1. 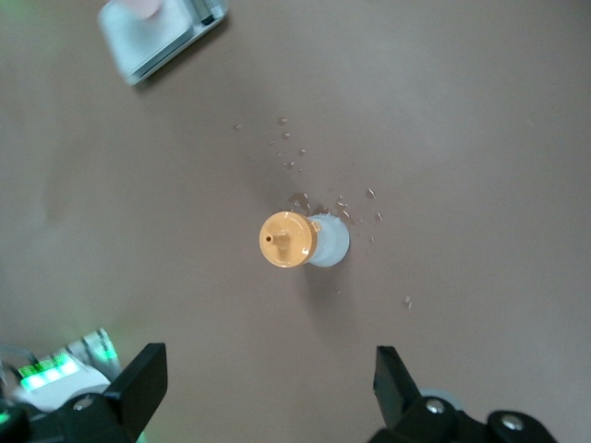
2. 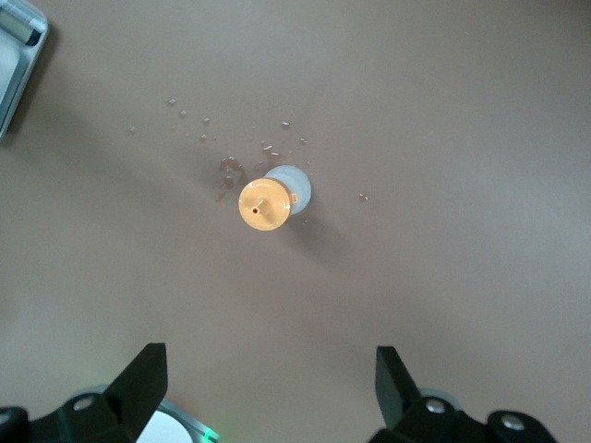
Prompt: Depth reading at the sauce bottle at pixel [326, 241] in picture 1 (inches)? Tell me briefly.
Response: The sauce bottle at pixel [326, 241] in picture 1 sits about 13.6 inches away.

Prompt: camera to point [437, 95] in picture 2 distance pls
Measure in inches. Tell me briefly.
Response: Somewhere near 18.4 inches.

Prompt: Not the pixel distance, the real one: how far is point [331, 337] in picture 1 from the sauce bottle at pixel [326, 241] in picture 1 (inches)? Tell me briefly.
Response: Around 7.3 inches, point to point.

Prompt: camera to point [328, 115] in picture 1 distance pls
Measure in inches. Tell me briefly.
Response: Depth: 19.5 inches.

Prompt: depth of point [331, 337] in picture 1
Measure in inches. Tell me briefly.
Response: Estimated at 18.7 inches.

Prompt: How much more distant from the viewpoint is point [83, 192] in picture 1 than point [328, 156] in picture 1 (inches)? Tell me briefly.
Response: I'd say 5.7 inches.

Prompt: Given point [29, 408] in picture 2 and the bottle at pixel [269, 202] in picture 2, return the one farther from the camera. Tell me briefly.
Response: Point [29, 408] in picture 2 is more distant.

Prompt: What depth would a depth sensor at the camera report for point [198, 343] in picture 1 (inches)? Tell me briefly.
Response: It's roughly 21.3 inches from the lens.

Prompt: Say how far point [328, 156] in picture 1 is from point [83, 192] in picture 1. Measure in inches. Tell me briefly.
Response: About 17.8 inches apart.

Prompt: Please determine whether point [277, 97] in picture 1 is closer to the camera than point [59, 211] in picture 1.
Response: Yes

